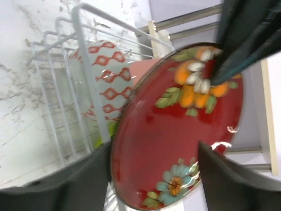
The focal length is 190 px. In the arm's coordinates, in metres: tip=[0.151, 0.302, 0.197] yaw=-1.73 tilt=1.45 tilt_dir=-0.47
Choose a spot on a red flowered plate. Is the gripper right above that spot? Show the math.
Red flowered plate: at (171, 134)
Going straight down, the gripper lands at: (142, 147)
Offset right in the picture ≈ 0.027 m
Offset up in the picture ≈ 0.016 m
Picture right, in the arm's axes = (cos(yaw), sin(yaw)) = (cos(-1.73), sin(-1.73)) = (-0.159, -0.987)
Picture up, in the arm's axes = (-sin(yaw), cos(yaw)) = (0.987, -0.159)
Move = offset right × picture right + offset up × picture up = 0.027 × (-0.159, -0.987) + 0.016 × (0.987, -0.159) = (0.011, -0.029) m
Goal = tip + move = (0.151, 0.302) + (0.011, -0.029) = (0.162, 0.273) m
Length of the move = √(0.011² + (-0.029)²) = 0.031 m
Lined up (within 0.02 m)? 0.031 ≥ 0.02, so no
